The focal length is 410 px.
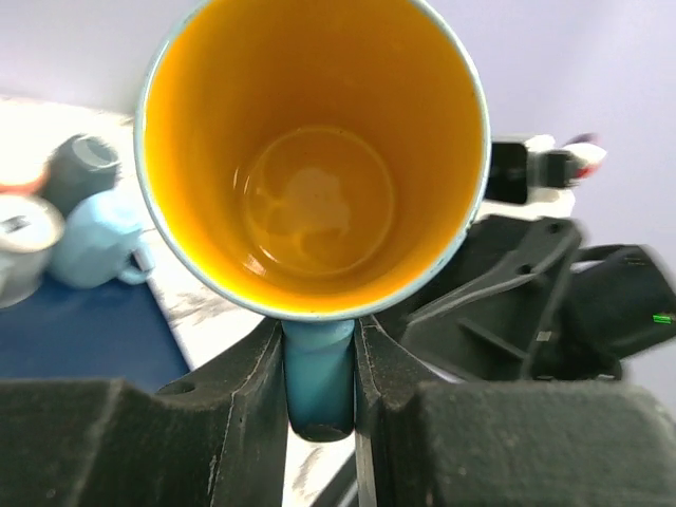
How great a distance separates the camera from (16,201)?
1.332ft

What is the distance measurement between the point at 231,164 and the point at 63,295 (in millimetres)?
455

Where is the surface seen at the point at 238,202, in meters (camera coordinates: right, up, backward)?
(-0.037, 0.020, -0.150)

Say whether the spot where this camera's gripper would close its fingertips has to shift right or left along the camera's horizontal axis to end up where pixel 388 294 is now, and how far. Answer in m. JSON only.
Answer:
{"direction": "right", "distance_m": 0.018}

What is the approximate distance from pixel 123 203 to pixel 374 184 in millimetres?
424

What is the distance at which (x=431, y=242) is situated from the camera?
11.5cm

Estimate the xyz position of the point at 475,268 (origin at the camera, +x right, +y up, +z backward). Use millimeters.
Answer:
(79, -6, -242)

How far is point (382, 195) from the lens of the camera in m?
0.156

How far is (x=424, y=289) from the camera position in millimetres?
260

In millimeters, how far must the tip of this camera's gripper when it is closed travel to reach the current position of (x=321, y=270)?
17

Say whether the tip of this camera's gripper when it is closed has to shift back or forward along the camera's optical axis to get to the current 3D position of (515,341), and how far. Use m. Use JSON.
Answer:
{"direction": "forward", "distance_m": 0.057}

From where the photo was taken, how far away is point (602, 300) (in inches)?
10.45

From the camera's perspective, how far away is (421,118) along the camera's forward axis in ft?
0.397

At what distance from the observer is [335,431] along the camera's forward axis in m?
0.125

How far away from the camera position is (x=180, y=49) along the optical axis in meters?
0.100

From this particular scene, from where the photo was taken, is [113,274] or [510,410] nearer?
[510,410]

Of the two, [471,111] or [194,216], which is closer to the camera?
[471,111]

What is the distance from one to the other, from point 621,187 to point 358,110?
2.133 feet

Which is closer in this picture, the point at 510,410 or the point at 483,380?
the point at 510,410

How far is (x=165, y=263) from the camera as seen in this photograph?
0.621 m

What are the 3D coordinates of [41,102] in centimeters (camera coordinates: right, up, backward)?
(-44.8, 23.3, -61.3)

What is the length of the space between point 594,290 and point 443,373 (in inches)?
5.97

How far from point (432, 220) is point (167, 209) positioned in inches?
2.88

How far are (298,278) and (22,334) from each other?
0.427 metres

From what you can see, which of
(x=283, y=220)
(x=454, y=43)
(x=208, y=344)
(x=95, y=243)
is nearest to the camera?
(x=454, y=43)

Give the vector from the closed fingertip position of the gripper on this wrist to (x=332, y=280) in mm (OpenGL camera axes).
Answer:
(3, 11, -4)

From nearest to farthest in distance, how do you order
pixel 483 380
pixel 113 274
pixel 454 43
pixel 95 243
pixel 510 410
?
pixel 510 410 < pixel 454 43 < pixel 483 380 < pixel 95 243 < pixel 113 274
